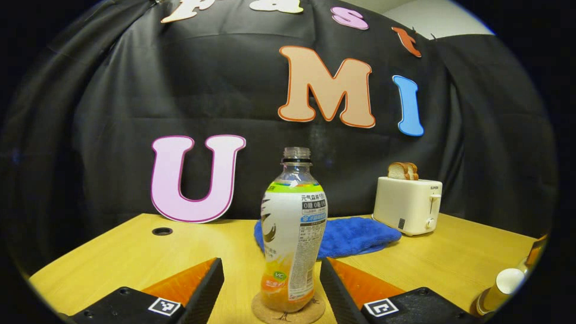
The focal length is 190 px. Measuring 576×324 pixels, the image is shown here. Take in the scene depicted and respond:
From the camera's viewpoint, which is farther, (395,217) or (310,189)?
(395,217)

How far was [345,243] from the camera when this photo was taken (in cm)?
37.2

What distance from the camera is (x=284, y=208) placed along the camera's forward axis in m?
0.150

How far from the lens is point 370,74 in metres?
0.661

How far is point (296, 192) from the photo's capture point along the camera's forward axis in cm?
15.4

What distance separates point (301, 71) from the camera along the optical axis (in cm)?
58.3

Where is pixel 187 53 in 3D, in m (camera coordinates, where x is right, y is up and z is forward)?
(-0.356, 0.474, 0.530)

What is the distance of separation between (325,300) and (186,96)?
2.327 ft

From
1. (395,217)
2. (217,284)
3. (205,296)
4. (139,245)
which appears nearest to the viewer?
(205,296)

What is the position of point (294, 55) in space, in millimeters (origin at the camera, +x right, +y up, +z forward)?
(31, 430, 574)

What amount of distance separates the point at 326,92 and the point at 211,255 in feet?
2.078

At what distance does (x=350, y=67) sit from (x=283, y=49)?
263 millimetres

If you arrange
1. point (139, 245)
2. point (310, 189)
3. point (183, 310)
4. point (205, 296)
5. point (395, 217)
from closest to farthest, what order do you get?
point (183, 310), point (205, 296), point (310, 189), point (139, 245), point (395, 217)

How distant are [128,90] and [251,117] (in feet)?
1.631

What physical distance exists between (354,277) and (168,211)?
1.899 ft

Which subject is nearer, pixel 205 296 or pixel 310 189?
pixel 205 296

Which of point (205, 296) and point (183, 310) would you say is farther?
point (205, 296)

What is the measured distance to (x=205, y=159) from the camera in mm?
569

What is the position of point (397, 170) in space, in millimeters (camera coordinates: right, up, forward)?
(358, -21, 552)

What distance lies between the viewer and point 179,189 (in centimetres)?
52.6

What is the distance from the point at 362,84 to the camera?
64.6 centimetres

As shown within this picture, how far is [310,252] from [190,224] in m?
0.447

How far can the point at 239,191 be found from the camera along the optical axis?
1.929 feet
